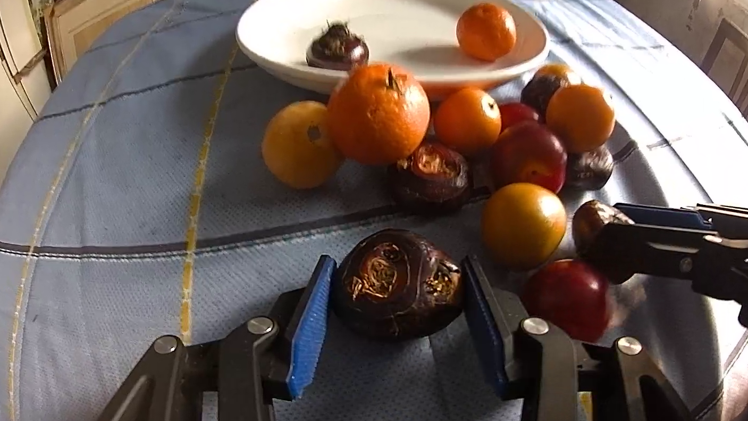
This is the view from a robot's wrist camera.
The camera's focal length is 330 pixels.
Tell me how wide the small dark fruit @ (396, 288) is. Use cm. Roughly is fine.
about 4cm
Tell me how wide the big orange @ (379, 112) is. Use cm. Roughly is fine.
about 4cm
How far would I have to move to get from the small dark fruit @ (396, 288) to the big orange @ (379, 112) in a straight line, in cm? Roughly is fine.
about 7cm
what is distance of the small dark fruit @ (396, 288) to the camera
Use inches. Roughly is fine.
about 4in
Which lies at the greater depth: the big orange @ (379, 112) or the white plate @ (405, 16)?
the white plate
